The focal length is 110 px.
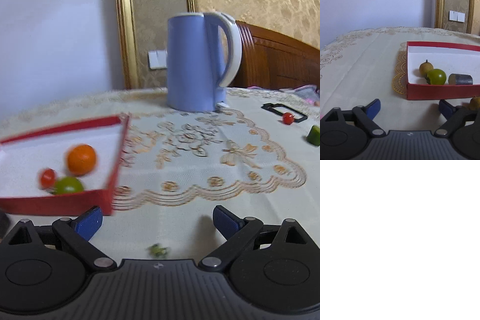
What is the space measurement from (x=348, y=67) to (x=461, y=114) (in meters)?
0.272

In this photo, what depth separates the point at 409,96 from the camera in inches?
6.57

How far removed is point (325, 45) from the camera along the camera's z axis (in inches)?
35.28

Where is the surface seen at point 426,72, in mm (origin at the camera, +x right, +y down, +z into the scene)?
(51, -15, 204)

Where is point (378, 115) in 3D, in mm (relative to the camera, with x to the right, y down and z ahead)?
(-31, 52, 150)

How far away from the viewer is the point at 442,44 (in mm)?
294

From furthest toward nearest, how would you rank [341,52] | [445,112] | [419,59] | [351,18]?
[351,18]
[341,52]
[419,59]
[445,112]

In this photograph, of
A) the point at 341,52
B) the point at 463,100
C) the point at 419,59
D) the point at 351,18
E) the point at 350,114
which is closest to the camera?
the point at 350,114

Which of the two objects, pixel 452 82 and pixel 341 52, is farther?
pixel 341 52

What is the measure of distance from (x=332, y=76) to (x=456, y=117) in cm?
27.0

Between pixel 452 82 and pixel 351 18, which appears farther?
pixel 351 18

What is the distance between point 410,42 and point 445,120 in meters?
0.231

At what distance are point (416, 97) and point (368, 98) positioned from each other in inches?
3.11

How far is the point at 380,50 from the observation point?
346mm

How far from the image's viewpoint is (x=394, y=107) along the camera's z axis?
0.163 metres

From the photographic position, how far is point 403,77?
0.223 meters

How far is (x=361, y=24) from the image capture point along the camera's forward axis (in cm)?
84.0

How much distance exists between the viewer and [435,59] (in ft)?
0.896

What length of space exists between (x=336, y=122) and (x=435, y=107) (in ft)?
0.446

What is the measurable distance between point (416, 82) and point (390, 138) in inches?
6.08

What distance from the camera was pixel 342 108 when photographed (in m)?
0.161

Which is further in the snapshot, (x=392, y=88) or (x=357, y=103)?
(x=392, y=88)

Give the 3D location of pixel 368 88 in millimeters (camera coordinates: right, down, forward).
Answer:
(-60, 16, 199)
